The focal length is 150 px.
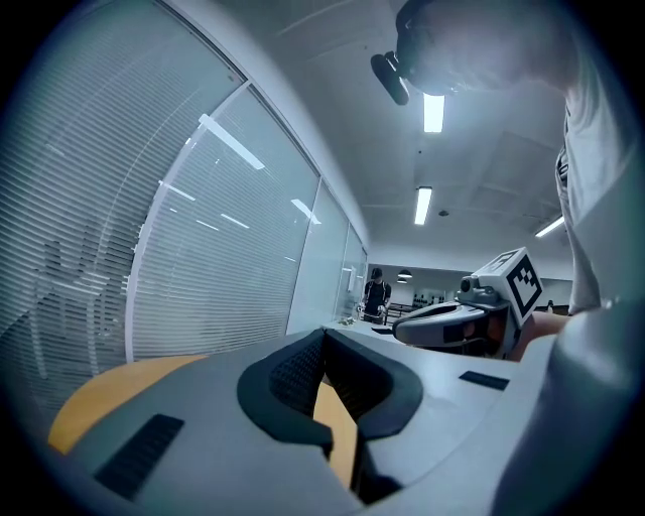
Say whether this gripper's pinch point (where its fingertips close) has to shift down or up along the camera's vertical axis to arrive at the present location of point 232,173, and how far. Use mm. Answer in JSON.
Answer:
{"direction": "up", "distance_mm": 549}

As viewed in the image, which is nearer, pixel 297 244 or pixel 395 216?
pixel 297 244

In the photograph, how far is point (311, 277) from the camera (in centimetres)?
166.3

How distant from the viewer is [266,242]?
3.473ft

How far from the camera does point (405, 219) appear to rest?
3877mm

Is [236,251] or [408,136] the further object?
[408,136]

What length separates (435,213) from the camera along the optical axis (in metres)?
3.529

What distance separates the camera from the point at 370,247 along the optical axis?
14.611ft

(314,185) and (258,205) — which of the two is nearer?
(258,205)

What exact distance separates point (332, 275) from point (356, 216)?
149.0 centimetres

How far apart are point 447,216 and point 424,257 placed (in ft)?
4.486

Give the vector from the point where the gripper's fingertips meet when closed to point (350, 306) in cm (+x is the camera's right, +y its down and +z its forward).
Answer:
(60.1, 98.5, 299.6)

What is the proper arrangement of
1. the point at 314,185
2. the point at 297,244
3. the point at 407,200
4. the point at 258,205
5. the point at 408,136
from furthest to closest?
1. the point at 407,200
2. the point at 408,136
3. the point at 314,185
4. the point at 297,244
5. the point at 258,205

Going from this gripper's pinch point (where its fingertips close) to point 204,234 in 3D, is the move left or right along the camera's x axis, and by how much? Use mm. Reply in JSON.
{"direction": "left", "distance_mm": 606}

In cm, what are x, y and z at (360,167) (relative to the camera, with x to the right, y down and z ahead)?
(78.8, -183.5, 277.7)

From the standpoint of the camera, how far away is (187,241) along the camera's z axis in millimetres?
588

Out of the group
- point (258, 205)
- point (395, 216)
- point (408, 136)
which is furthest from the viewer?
point (395, 216)

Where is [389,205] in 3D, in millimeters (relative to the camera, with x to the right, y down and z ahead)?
(1688, -1315, 3481)

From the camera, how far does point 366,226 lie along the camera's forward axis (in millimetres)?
3811

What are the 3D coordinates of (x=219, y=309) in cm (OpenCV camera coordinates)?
(-57.8, 29.5, 74.3)

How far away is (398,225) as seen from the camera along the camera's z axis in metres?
4.165

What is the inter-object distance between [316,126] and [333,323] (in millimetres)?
2661

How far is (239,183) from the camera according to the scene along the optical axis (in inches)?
31.79

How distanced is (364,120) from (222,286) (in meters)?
2.829

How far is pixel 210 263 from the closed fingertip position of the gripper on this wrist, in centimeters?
83.6

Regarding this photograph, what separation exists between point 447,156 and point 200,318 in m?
3.978

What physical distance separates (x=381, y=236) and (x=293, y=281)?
3.730m
